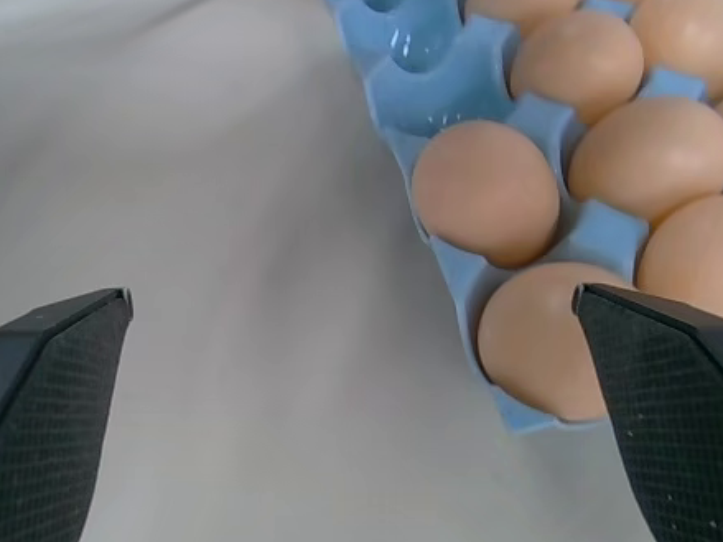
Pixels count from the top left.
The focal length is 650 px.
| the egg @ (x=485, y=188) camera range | 17.2 centimetres. |
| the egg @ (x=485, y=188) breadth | 4.2 centimetres. |
